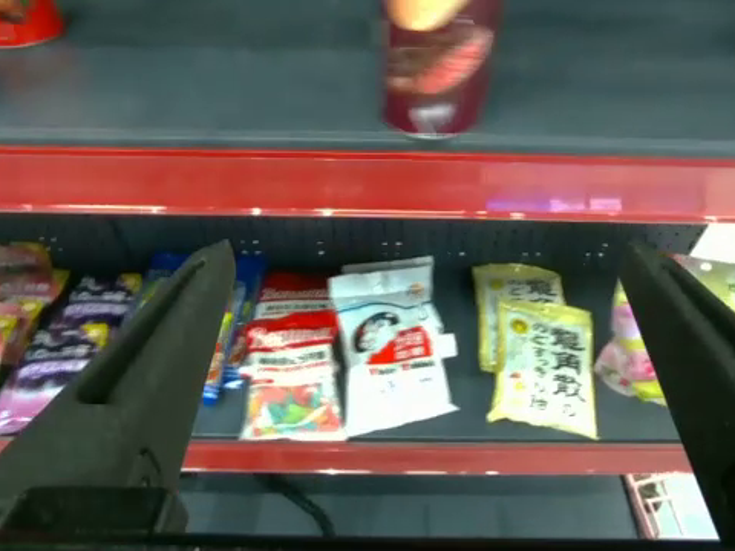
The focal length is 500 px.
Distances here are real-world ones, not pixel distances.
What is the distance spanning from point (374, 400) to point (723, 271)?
0.42m

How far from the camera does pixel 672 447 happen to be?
1.985 ft

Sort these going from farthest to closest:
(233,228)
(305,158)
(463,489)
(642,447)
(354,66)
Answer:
(463,489), (233,228), (642,447), (354,66), (305,158)

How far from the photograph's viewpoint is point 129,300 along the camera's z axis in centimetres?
74.1

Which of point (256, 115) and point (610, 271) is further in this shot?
point (610, 271)

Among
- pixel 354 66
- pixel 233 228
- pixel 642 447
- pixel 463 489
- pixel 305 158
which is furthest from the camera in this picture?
pixel 463 489

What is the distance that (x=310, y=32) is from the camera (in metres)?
0.43

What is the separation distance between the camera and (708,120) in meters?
0.32

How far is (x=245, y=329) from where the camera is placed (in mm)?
683

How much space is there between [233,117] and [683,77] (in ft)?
1.07

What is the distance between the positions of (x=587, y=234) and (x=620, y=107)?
1.441ft

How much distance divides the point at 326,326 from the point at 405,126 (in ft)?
1.31

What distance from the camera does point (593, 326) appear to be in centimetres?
71.0

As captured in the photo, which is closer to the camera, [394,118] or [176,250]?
[394,118]

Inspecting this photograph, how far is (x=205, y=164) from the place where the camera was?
1.014 feet

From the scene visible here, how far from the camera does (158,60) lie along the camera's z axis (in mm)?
400

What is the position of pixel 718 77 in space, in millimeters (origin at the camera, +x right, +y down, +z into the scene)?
(263, -149, 367)

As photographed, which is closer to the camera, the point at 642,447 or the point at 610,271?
the point at 642,447

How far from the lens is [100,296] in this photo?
0.75 metres

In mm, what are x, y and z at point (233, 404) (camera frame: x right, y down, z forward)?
(-167, 162, 637)

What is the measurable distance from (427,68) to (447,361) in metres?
0.47

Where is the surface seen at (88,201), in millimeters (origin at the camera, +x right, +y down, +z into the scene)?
(-174, -46, 322)

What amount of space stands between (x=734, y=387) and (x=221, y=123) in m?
0.31
